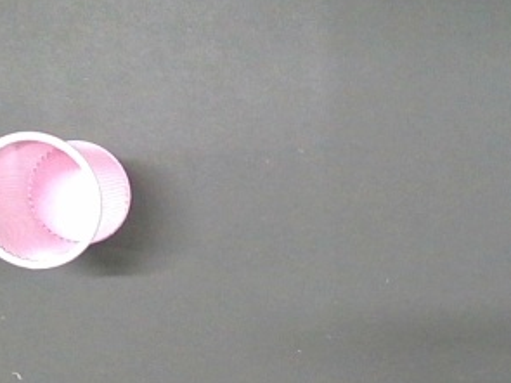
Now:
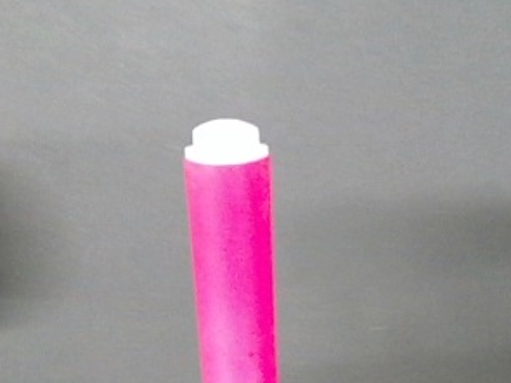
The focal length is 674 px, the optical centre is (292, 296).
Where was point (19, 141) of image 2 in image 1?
[169, 152]
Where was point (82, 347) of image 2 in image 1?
[193, 288]
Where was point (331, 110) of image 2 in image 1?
[364, 143]
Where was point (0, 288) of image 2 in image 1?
[143, 246]
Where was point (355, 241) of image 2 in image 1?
[374, 224]
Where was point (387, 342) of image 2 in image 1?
[391, 290]
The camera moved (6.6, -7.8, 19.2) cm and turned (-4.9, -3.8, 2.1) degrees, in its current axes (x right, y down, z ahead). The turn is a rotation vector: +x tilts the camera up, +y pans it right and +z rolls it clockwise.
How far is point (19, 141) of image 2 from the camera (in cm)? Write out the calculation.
Match in image 1: (169, 152)
Lens distortion: small
Without the rotation = (169, 152) rotated by (4.9, 3.8, -2.1) degrees = (206, 96)
Shift in x = 206 - 19 = 187 px
Pixels from centre = 206 - 292 = -86 px
Depth = (focal length * move right - pixels from centre * move ahead) / shift = (674 * 6.6 - (-86) * 19.2) / 187 = (4448.4 - (-1651.2)) / 187 = 6099.6 / 187 = 32.6 cm
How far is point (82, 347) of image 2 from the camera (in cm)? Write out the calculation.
Match in image 1: (193, 288)
Lens distortion: small
Without the rotation = (193, 288) rotated by (4.9, 3.8, -2.1) degrees = (237, 233)
Shift in x = 237 - 82 = 155 px
Pixels from centre = 237 - 292 = -55 px
Depth = (focal length * move right - pixels from centre * move ahead) / shift = (674 * 6.6 - (-55) * 19.2) / 155 = (4448.4 - (-1056)) / 155 = 5504.4 / 155 = 35.5 cm
